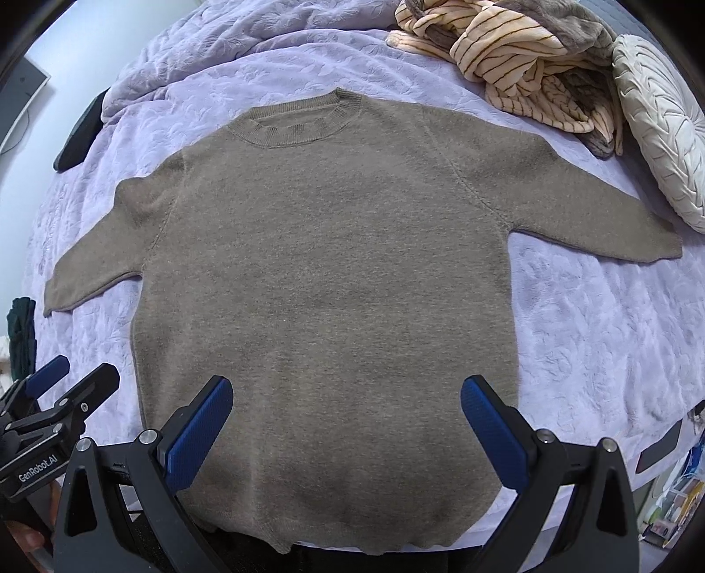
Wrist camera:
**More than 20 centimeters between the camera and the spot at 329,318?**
Yes

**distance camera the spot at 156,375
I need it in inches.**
9.4 inches

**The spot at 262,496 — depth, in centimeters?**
19.7 centimeters

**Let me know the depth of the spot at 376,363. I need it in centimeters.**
22.1 centimeters

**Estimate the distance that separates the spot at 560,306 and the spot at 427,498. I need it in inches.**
9.1 inches

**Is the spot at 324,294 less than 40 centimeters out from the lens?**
Yes

